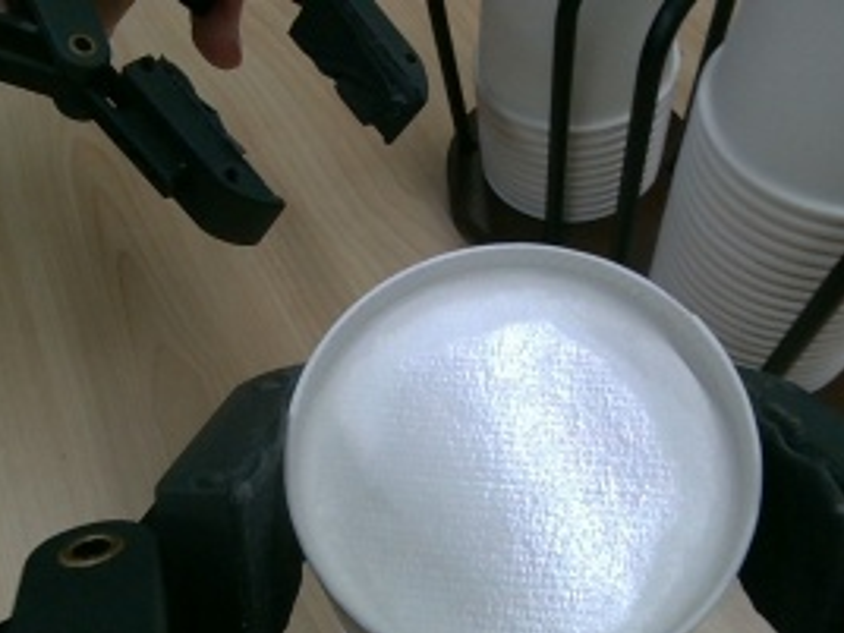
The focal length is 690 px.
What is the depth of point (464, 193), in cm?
29.5
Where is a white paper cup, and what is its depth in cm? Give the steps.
Pixel: (524, 483)
Endpoints: (291, 499), (757, 499)
Apparent size = 757 − 291 = 466 px
Real size ≈ 5.2 cm
Distance = focal length × real size / apparent size = 690 × 5.2 / 466 = 7.7 cm
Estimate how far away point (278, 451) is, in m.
0.078
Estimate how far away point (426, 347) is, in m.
0.088
